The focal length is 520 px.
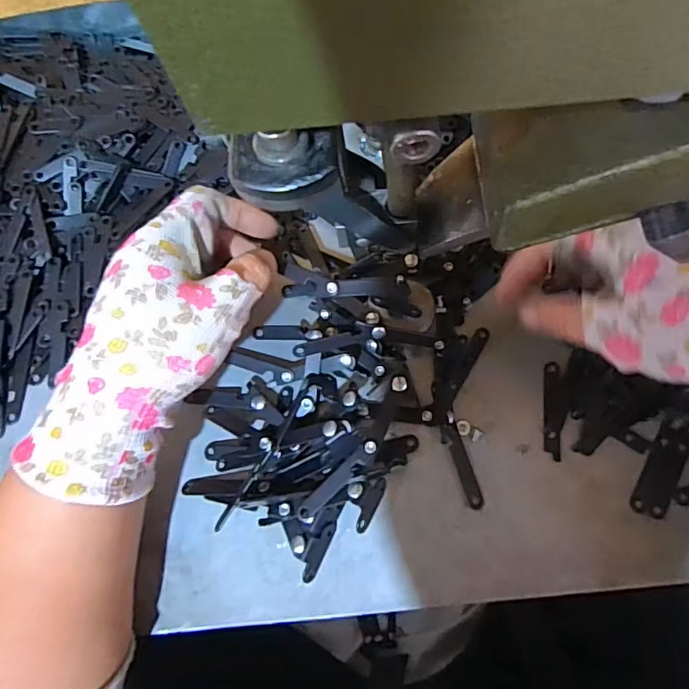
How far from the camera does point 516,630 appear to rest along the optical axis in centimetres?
45.7

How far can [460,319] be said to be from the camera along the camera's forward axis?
1.014ft

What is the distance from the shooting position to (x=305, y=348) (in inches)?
11.64

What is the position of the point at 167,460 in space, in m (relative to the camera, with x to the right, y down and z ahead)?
(-0.097, 0.062, 0.306)

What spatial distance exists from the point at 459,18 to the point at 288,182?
0.056 meters

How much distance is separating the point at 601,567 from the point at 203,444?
0.221 m

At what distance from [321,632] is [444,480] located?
0.347 m

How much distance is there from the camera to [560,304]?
249 mm

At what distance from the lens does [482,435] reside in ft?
0.961

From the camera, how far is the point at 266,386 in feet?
1.025

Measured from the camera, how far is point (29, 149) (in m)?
0.331

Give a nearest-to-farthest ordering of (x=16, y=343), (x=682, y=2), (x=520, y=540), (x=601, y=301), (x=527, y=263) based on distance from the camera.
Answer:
1. (x=682, y=2)
2. (x=601, y=301)
3. (x=527, y=263)
4. (x=520, y=540)
5. (x=16, y=343)

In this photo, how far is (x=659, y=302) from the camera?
0.198 m

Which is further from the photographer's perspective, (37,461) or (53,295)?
(53,295)

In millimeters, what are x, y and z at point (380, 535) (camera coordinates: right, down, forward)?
(20, 97, 287)

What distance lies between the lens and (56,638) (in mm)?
235

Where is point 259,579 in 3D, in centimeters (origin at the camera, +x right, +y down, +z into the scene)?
(-4.2, 11.6, 28.6)

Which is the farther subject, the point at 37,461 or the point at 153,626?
the point at 153,626

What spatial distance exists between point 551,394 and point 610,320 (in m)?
0.090

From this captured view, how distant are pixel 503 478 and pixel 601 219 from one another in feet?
0.635

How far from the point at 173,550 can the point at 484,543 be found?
6.39 inches

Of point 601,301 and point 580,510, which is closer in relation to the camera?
point 601,301

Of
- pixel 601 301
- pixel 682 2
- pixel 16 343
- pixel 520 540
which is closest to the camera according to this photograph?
pixel 682 2
